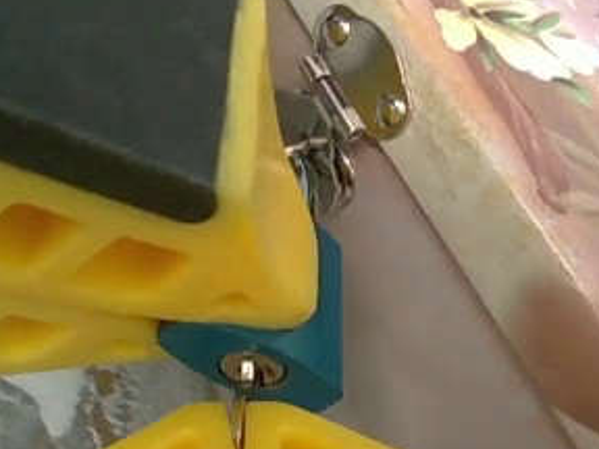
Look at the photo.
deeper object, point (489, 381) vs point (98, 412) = point (98, 412)
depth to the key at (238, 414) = 8.9 cm
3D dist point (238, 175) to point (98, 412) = 10.7 cm
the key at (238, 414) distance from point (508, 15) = 8.0 cm
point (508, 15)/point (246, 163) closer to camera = point (246, 163)
